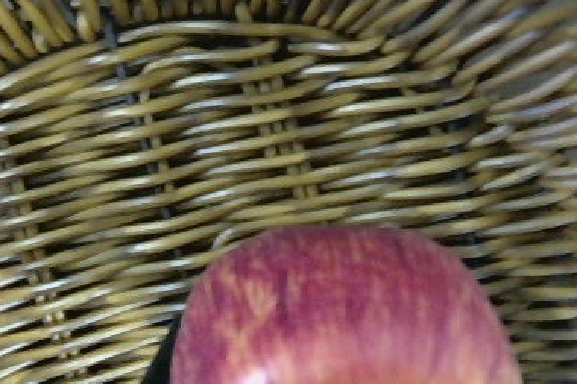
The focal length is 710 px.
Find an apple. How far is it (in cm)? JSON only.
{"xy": [343, 361], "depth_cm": 10.1}
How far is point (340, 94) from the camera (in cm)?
17.0
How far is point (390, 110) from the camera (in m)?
0.172
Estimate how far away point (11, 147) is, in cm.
16.8
